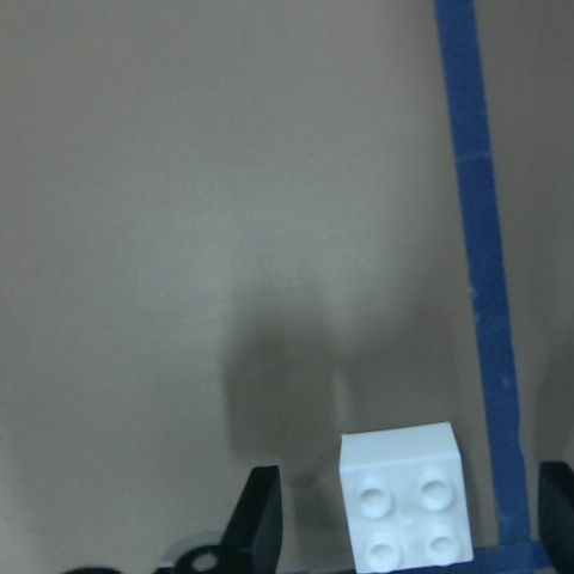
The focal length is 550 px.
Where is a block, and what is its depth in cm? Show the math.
Pixel: (402, 481)
Endpoints: (345, 506), (465, 491)
Size in pixels = √((465 - 345)² + (506 - 491)²) = 121 px
Real size ≈ 3.2 cm
Depth = focal length × real size / size in pixels = 550 × 3.2 / 121 = 14.5 cm
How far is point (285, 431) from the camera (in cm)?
16.4
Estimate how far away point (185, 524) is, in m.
0.170
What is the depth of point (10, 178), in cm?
14.9
